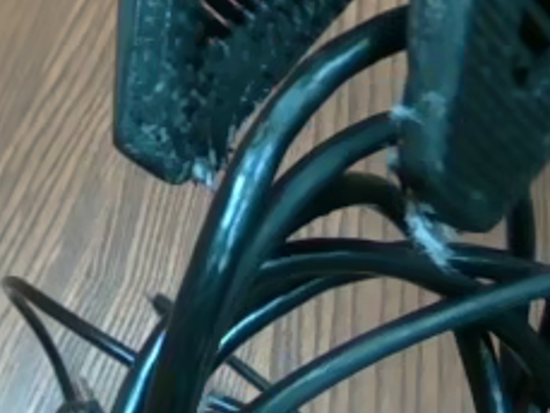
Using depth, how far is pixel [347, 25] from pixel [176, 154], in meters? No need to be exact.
about 0.36 meters
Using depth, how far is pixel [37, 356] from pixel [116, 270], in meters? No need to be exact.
about 0.06 meters
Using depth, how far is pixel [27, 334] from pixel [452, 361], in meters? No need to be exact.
about 0.19 meters
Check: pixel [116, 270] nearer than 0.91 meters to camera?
yes
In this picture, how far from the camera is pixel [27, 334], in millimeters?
about 361 millimeters
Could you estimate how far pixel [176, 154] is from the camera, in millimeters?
about 118 millimeters
